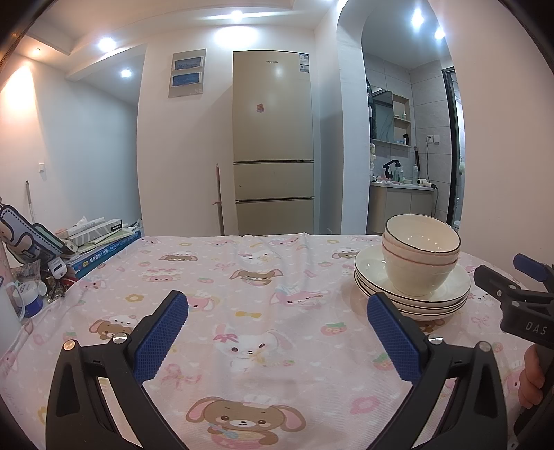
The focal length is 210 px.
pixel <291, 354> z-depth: 0.20 m
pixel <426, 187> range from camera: 1.60 m
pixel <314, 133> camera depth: 1.76 m
